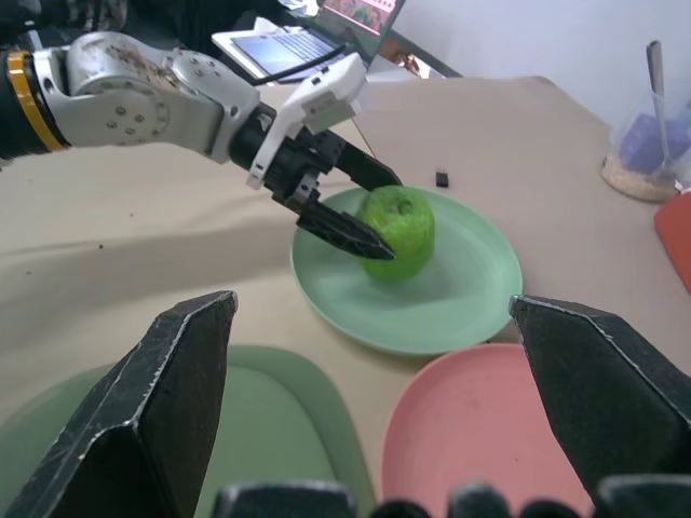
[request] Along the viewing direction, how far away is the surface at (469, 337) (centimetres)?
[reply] It's roughly 31.5 centimetres from the lens.
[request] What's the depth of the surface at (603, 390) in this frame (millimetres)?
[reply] Approximately 71 millimetres.
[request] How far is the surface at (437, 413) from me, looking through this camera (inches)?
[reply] Maybe 10.8 inches.
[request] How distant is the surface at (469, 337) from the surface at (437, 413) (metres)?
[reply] I'd say 0.067 metres.
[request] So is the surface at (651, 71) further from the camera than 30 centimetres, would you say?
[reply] yes
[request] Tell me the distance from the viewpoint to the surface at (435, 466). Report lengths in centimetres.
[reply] I'd estimate 25.4 centimetres.
